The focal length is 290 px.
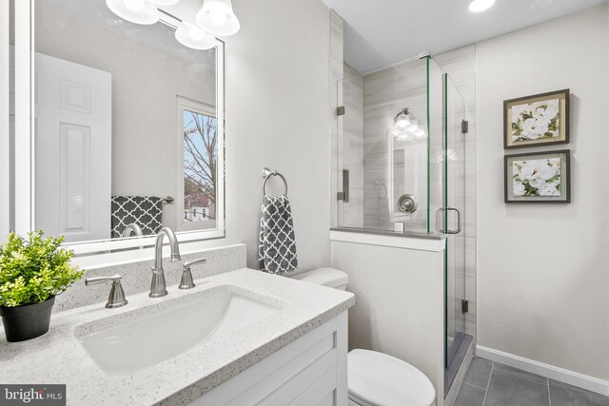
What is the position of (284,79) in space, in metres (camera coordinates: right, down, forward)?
(-0.11, -0.69, 1.60)

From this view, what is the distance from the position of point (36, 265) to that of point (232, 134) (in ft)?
2.81

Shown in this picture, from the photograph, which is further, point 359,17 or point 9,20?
point 359,17

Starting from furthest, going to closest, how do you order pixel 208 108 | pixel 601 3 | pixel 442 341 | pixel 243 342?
1. pixel 601 3
2. pixel 442 341
3. pixel 208 108
4. pixel 243 342

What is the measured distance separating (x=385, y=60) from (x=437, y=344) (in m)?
2.22

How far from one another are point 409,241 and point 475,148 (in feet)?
3.99

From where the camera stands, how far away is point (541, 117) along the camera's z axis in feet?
6.52

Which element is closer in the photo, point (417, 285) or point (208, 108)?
point (208, 108)

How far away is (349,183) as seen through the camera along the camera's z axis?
197 centimetres

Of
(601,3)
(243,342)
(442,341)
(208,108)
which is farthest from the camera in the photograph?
(601,3)

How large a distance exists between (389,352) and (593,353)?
4.56ft

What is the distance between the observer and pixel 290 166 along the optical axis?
1.64 m

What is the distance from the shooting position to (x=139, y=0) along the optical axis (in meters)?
1.02

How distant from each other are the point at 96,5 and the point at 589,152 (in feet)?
8.87

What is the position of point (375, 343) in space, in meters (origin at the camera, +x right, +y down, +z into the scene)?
(0.43, 0.85, 1.73)

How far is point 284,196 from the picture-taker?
1476mm

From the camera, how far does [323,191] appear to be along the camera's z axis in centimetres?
189

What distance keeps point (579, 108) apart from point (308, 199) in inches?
74.1

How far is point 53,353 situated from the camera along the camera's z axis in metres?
0.61

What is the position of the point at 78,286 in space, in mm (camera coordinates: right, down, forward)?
(-672, 249, 851)

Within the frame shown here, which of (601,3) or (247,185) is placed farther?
(601,3)

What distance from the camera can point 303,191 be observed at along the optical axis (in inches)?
68.1

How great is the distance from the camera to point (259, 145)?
1445mm
